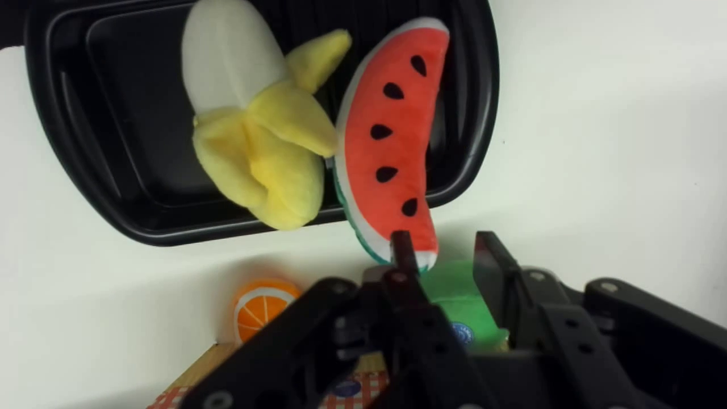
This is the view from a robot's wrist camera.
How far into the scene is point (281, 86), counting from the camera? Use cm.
21.3 cm
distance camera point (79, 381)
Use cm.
35.0 cm
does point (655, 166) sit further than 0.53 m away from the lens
no
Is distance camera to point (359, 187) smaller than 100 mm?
no
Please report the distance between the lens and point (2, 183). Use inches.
10.9 in
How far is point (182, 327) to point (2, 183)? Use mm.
157 mm
